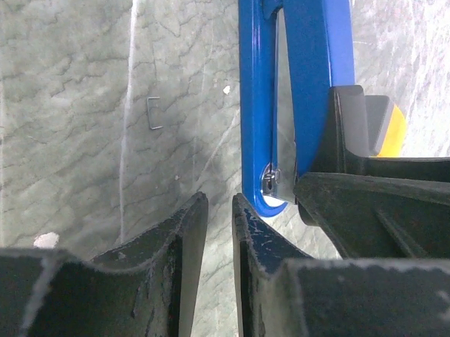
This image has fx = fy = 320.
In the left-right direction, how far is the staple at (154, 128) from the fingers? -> My estimate is 0.024 meters left.
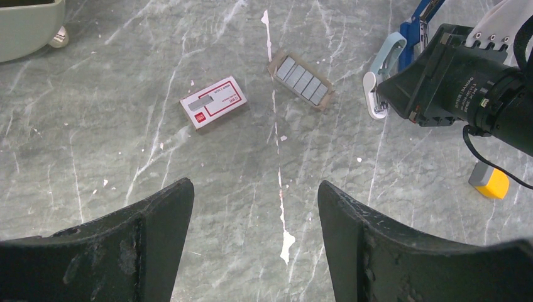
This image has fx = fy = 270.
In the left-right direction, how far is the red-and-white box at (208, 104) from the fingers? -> My estimate is 0.060 meters left.
